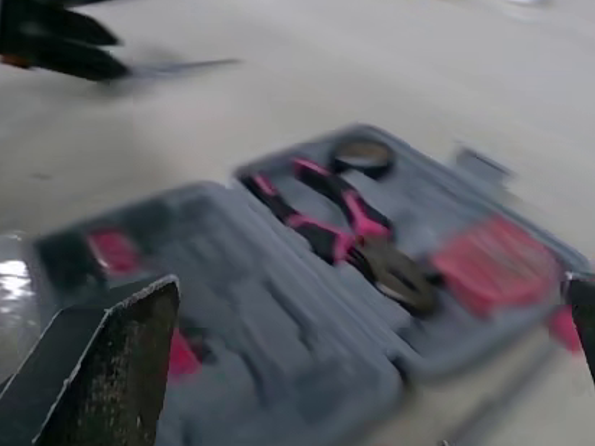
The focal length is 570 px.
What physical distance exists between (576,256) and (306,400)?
0.173 m

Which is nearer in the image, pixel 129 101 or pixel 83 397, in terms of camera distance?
pixel 83 397

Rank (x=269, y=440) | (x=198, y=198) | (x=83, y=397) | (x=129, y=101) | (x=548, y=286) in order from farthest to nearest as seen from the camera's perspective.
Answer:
(x=129, y=101)
(x=198, y=198)
(x=548, y=286)
(x=269, y=440)
(x=83, y=397)

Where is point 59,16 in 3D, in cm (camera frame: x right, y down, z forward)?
(-19.6, -17.0, 48.5)

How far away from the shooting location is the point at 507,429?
23.6 cm

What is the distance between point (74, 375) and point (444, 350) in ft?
0.727

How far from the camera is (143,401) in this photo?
82mm

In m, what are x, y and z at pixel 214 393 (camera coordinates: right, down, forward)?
(-0.035, 0.073, 0.240)

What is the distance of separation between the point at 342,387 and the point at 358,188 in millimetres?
146

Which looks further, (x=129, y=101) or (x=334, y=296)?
(x=129, y=101)

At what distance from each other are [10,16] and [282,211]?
0.290 metres

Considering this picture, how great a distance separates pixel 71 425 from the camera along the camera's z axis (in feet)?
0.200

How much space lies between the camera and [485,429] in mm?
236

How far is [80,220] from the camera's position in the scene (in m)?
0.363

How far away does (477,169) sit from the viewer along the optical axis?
393 millimetres

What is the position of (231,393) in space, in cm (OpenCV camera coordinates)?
(-2.8, 7.3, 24.0)

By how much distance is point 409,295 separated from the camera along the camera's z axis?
277 millimetres

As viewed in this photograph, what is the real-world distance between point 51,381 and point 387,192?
1.026 feet

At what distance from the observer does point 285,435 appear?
9.08 inches

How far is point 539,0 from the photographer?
2.421 ft

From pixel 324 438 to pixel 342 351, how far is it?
4.4 cm

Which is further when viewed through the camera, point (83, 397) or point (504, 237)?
point (504, 237)

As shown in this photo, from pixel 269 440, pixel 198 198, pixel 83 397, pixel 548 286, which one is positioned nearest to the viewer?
pixel 83 397
